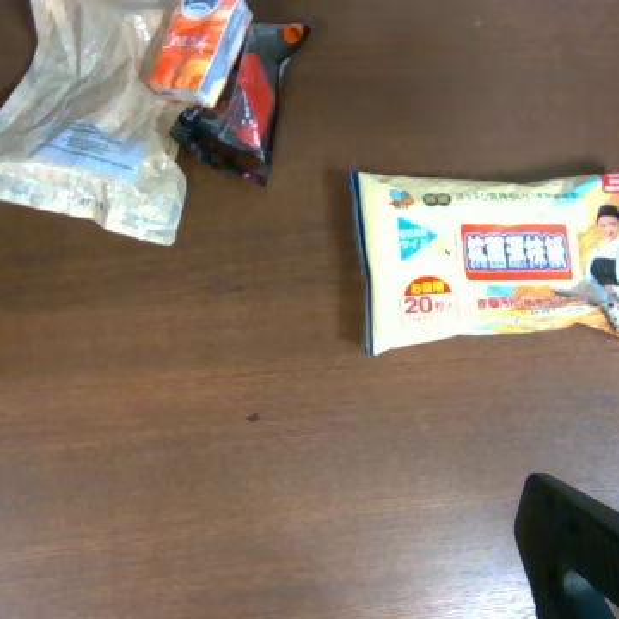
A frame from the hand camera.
- Is the snack packet at pixel (496, 258) leftwards compared to the claw?
- No
- How far ahead of your fingertips is the snack packet at pixel (496, 258), counting only the way the gripper faces? Tell me briefly.
- 0.304m or so.
